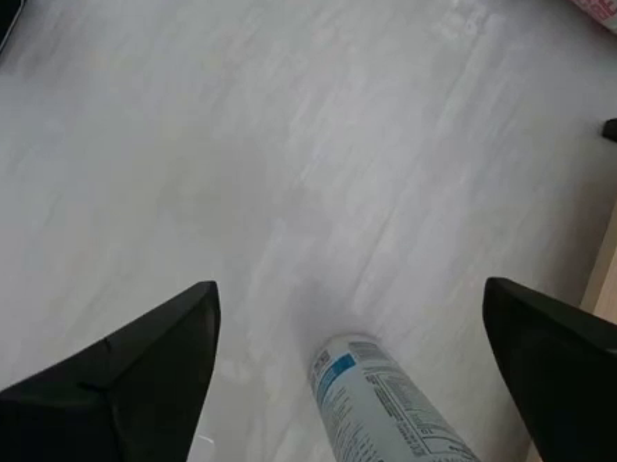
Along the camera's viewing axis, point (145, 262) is 281 mm out.
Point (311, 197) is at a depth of 292 mm.
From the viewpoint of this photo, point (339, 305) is 303 mm away.
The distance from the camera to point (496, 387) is 329 mm.
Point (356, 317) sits 306 mm from the camera.
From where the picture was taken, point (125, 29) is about 263 mm away.
